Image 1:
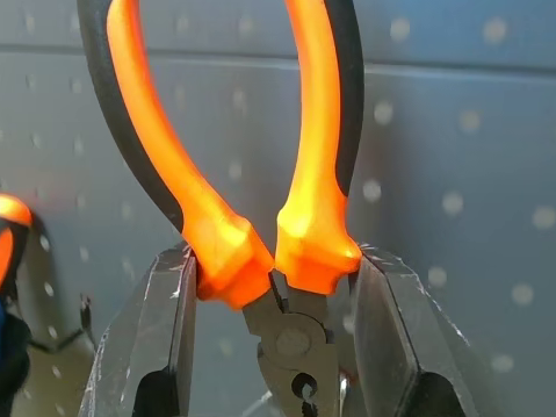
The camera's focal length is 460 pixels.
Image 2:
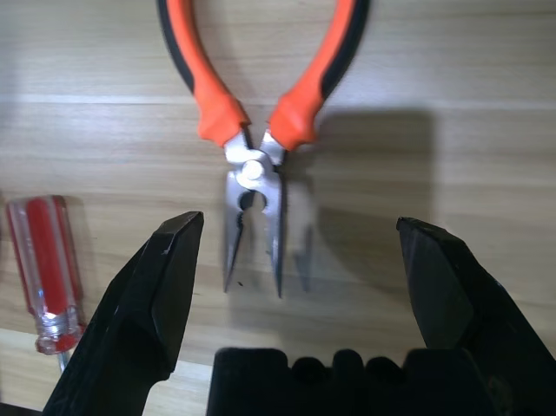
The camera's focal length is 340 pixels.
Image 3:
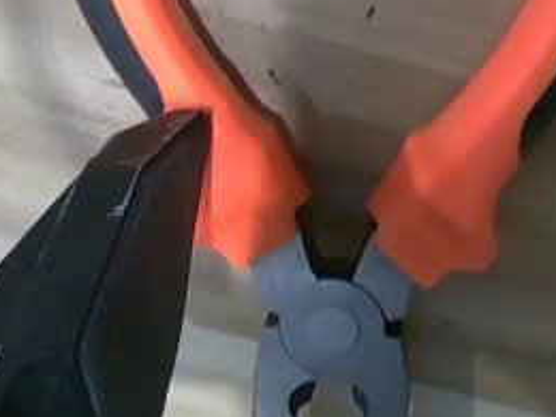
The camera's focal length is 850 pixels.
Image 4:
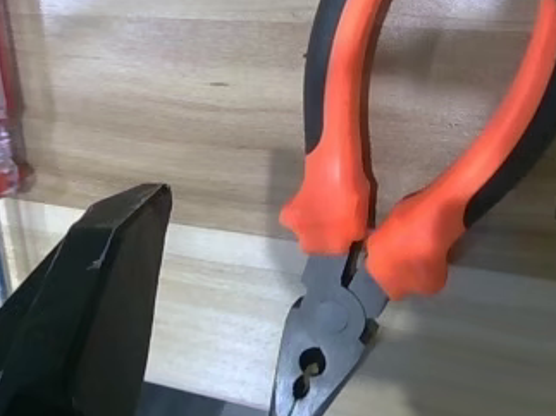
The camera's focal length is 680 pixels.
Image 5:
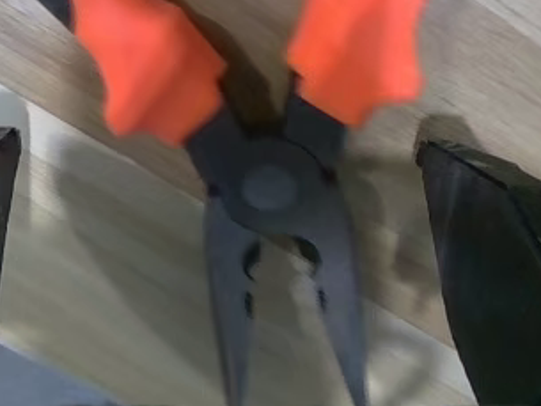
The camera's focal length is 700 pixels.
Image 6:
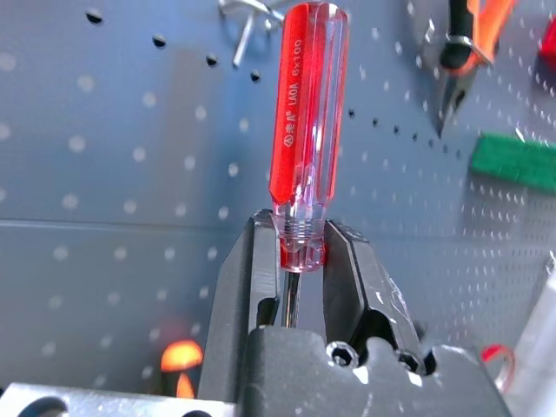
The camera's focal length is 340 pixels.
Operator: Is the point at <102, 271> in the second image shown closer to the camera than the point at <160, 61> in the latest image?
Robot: no
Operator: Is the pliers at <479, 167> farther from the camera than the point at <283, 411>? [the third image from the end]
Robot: no
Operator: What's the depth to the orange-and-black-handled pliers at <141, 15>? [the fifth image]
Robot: 0.100 m
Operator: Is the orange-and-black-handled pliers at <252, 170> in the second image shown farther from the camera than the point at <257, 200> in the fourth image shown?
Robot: no
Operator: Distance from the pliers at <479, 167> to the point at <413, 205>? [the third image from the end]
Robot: 0.018 m
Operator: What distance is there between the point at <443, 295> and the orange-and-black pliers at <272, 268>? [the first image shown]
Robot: 0.074 m
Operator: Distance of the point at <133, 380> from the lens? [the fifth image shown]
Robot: 0.160 m
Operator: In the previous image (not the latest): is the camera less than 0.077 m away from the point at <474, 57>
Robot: no
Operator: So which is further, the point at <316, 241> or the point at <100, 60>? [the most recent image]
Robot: the point at <316, 241>
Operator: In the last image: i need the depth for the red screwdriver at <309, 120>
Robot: 0.167 m
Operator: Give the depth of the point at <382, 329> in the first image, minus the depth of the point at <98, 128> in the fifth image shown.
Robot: -0.041 m
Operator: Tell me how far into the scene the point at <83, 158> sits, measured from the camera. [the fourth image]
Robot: 0.214 m
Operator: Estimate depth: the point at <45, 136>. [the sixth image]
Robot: 0.127 m
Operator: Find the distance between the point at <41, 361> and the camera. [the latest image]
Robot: 0.149 m
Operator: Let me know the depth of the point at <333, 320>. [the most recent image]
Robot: 0.143 m
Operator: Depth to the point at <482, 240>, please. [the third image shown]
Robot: 0.128 m
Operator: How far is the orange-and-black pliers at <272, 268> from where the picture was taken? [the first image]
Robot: 0.105 m
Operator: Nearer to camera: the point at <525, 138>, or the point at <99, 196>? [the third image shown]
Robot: the point at <99, 196>
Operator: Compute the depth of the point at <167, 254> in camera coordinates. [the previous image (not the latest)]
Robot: 0.142 m
